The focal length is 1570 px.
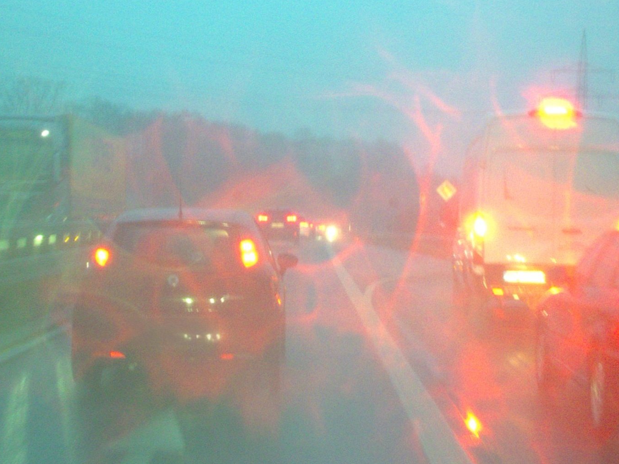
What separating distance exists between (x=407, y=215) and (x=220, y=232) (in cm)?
4846

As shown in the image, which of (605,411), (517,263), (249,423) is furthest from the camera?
(517,263)

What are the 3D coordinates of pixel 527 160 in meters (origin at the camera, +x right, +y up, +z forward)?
(2.64, 0.86, 19.02)

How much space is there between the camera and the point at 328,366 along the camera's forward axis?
1121 cm

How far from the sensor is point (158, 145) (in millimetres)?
11065

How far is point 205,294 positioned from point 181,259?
0.30m

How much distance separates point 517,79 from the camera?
18.9 m

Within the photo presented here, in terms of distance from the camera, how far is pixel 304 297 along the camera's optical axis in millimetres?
11148

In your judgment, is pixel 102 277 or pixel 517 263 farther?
pixel 517 263

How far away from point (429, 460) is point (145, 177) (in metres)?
3.04

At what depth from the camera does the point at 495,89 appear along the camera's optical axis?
18895 millimetres

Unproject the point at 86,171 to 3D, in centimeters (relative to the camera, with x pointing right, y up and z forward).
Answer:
(-157, 42, 1099)

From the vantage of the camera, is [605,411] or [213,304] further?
[213,304]

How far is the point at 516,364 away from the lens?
1897 cm

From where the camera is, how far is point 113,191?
11159 millimetres

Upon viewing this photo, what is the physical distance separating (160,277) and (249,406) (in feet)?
3.62

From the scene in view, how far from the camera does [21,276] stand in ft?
36.1

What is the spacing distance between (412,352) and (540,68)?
4.67 metres

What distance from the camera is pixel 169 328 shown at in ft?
36.4

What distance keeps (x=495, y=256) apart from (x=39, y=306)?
9.02 metres

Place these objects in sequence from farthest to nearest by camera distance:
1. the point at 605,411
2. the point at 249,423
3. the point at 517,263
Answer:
1. the point at 517,263
2. the point at 249,423
3. the point at 605,411

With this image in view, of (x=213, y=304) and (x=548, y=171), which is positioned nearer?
(x=213, y=304)

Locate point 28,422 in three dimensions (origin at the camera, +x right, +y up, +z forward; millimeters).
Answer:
(-1946, -1307, 10839)
